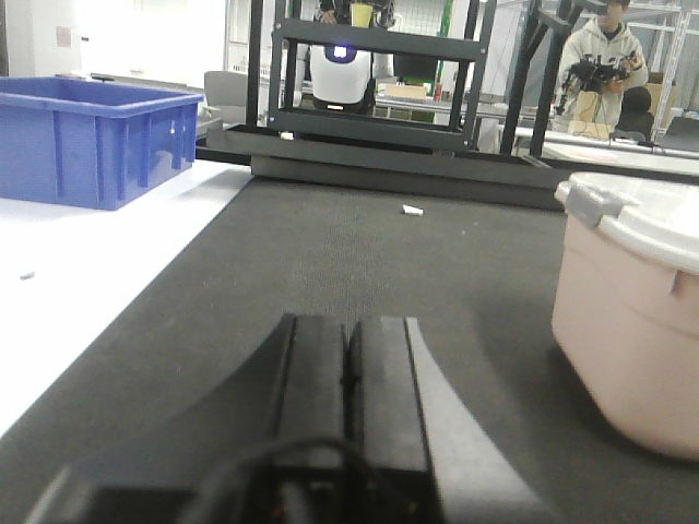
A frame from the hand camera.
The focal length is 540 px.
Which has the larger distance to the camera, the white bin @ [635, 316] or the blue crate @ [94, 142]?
the blue crate
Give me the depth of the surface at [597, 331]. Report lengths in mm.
391 mm
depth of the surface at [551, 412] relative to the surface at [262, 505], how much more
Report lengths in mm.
329 mm
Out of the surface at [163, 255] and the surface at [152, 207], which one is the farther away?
the surface at [152, 207]
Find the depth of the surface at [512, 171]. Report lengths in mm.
1034 mm
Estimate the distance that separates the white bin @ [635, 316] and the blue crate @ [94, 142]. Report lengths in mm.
716 mm
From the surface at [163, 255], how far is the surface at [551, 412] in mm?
456 mm
